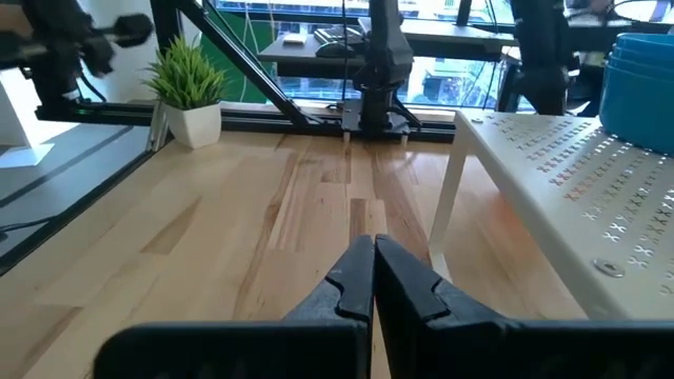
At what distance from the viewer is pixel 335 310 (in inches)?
2.39

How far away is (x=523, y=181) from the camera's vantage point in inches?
7.16

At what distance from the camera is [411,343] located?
6.6 centimetres

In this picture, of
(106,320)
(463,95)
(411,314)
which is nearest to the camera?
(411,314)

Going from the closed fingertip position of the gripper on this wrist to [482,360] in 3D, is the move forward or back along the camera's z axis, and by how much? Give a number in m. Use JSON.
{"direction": "back", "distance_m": 0.069}

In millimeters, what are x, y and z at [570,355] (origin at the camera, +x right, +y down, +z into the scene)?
(23, 17, 35)

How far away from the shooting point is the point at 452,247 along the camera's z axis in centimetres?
37.5

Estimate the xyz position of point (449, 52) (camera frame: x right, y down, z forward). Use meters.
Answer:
(0.337, -0.441, 1.080)

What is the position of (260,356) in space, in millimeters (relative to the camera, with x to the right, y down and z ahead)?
(-8, 17, 34)

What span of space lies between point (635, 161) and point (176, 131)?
1.915 ft

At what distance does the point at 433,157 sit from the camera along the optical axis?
58.0 cm

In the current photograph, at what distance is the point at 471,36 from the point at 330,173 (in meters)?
0.838

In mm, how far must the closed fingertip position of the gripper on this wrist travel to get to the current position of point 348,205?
330

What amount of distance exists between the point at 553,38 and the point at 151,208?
0.529 m

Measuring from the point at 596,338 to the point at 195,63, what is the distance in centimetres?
58.7

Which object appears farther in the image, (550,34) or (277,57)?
(277,57)

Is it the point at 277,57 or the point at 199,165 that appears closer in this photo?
the point at 199,165

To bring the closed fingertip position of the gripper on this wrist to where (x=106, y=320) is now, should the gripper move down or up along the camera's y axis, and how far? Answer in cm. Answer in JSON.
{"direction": "down", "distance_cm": 8.7}

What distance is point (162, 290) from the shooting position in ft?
0.996

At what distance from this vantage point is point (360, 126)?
0.635 meters

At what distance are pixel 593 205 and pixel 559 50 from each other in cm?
33.5

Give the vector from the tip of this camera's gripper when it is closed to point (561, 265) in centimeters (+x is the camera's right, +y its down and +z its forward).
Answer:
(7.7, 1.2, 2.6)

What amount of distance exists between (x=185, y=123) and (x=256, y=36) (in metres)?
2.762

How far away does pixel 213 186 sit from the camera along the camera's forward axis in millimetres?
465

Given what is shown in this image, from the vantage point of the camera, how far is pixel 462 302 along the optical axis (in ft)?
0.210

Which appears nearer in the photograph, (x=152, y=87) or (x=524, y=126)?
(x=524, y=126)

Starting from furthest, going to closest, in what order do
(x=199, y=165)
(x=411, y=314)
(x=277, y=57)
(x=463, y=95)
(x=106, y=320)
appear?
1. (x=463, y=95)
2. (x=277, y=57)
3. (x=199, y=165)
4. (x=106, y=320)
5. (x=411, y=314)
